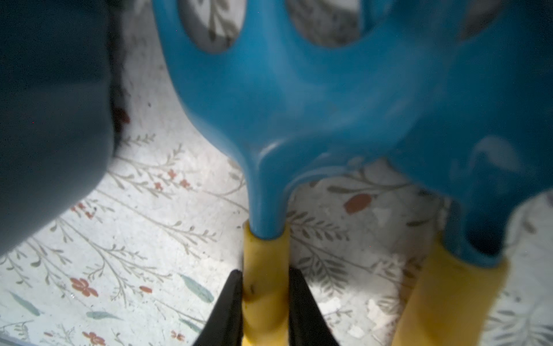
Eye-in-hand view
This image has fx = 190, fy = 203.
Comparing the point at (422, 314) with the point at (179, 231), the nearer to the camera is the point at (422, 314).
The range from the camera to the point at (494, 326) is 9 centimeters.
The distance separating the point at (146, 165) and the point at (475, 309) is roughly 13 centimeters.
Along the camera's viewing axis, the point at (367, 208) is 8 centimeters out.
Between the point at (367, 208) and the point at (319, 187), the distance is 2 centimeters.
